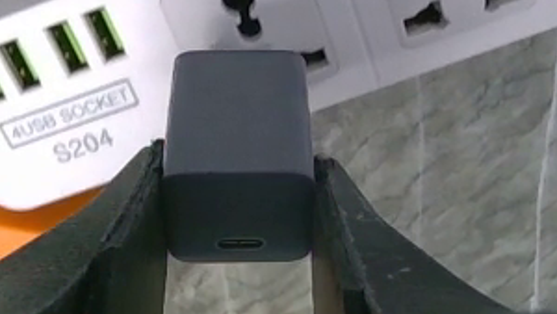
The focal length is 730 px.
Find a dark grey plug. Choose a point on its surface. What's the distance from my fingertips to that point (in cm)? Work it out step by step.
Where the fingertips would meet: at (247, 169), depth ≈ 14.9 cm
Dark grey plug: at (236, 143), depth ≈ 13.2 cm
Ahead = object depth - fingertip depth = 13.2 - 14.9 = -1.7 cm
Right of the fingertips ≈ -0.1 cm
Down from the fingertips ≈ -0.7 cm
Straight-line distance = √(ahead² + right² + down²) = √((-1.7)² + (-0.1)² + (-0.7)²) = 1.8 cm
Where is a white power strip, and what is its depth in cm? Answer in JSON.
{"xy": [299, 6], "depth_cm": 16.9}
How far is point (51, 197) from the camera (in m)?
0.18
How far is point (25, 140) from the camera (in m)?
0.18
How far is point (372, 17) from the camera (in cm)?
17.2
